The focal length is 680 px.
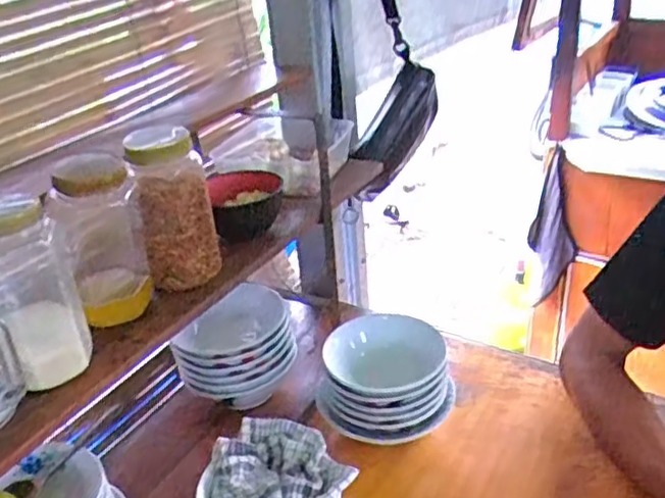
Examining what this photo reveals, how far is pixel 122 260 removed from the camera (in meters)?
0.641

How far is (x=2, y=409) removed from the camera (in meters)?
0.526

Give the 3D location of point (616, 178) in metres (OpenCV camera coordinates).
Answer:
(0.659, -0.164, 1.581)

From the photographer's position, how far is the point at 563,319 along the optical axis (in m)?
1.826

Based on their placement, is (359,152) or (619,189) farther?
(619,189)

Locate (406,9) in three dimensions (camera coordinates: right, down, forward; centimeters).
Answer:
(11.7, -37.8, 107.7)

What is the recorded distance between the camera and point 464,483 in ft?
2.722

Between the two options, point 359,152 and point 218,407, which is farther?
point 359,152

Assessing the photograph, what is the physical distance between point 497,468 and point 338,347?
25.0 centimetres

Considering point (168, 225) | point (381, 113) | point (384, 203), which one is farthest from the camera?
point (384, 203)

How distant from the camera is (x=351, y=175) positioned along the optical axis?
1.016 meters

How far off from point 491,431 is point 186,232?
1.597 feet

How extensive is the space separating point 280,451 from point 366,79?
23.42 inches

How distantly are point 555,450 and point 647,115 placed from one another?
2.562 ft

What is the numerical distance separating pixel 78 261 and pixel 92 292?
0.031 metres

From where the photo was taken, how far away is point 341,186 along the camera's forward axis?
40.81 inches

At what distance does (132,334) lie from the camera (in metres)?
0.657

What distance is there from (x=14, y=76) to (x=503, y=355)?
77.0 centimetres

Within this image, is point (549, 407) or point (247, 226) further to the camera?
point (549, 407)

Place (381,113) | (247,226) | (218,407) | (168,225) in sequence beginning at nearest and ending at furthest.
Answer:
1. (168,225)
2. (247,226)
3. (218,407)
4. (381,113)

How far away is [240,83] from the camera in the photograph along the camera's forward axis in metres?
0.995

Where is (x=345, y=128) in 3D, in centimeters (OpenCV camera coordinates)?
(1.8, -16.6, 93.8)

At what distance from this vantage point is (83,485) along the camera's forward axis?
71.0 centimetres
